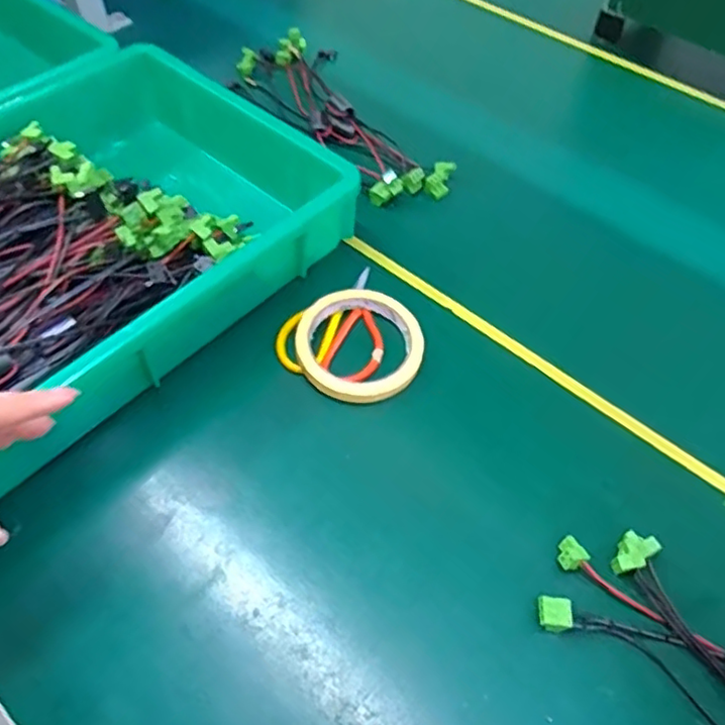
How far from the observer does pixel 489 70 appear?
40.71 inches

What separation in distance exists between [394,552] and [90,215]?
31.8 centimetres

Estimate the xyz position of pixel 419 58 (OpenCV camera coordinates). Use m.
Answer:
(0.090, -0.483, 1.006)

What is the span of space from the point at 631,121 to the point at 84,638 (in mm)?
812

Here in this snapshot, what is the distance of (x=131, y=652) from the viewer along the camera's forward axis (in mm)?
369

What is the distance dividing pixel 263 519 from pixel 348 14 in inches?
33.04

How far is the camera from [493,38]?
3.388ft

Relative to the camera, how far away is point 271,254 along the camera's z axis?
0.468 metres

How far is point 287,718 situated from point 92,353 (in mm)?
242

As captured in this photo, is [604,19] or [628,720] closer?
[628,720]

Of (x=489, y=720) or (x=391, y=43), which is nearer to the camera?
(x=489, y=720)

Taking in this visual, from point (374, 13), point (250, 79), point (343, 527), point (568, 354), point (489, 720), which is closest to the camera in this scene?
point (489, 720)

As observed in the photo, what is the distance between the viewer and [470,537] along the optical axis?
0.412m

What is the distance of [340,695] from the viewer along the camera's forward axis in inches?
13.98

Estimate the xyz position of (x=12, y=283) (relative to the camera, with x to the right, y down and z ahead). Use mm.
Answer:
(-237, -54, 430)

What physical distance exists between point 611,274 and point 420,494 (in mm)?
496

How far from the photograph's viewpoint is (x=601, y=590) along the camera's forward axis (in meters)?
0.387

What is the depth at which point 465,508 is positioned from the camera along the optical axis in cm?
42.3

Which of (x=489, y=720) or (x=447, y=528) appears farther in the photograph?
(x=447, y=528)

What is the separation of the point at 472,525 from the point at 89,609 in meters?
0.243

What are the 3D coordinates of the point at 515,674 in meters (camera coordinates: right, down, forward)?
(0.087, 0.177, 0.361)

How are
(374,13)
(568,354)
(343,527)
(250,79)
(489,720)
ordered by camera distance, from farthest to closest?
1. (374,13)
2. (568,354)
3. (250,79)
4. (343,527)
5. (489,720)

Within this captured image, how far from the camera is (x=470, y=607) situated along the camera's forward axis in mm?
384
